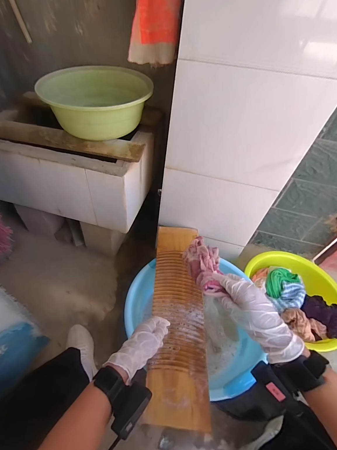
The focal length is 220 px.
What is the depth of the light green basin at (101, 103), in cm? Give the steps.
Edges: (34, 89), (153, 89)
Physical span ≈ 38.0 cm
Span in pixels = 153 − 34 = 119 px
Depth = focal length × physical span / span in pixels = 220 × 38.0 / 119 = 70.3 cm
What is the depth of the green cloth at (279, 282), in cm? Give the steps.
Edges: (265, 282), (301, 281)
Physical span ≈ 13.8 cm
Span in pixels = √((301 − 265)² + (282 − 281)²) = 36 px
Depth = focal length × physical span / span in pixels = 220 × 13.8 / 36 = 84.3 cm
